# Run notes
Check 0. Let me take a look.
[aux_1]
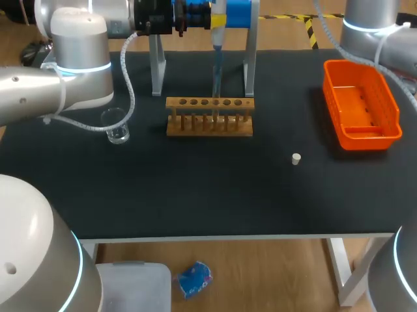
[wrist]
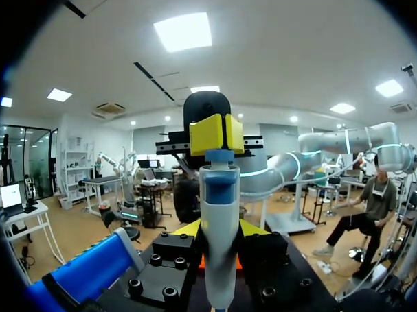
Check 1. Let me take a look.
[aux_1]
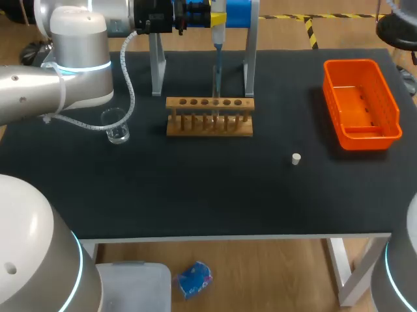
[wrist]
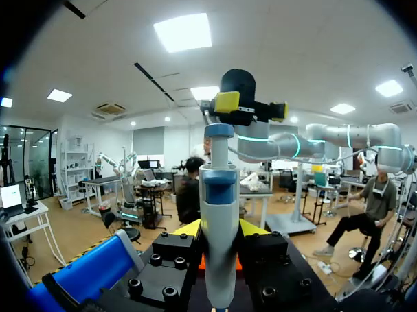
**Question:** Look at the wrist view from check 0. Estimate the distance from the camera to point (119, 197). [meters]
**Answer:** Along the camera's viewing axis, point (119, 197) is 3.4 m out.

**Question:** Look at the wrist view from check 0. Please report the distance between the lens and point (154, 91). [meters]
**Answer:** The estimated depth of point (154, 91) from the camera is 2.8 m.

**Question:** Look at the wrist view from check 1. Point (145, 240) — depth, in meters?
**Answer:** From the lens, point (145, 240) is about 1.7 m away.

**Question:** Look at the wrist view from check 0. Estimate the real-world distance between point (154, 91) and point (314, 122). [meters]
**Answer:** Point (154, 91) and point (314, 122) are 5.3 m apart.

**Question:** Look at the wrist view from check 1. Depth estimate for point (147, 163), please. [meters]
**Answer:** The picture puts point (147, 163) at a depth of 5.5 m.

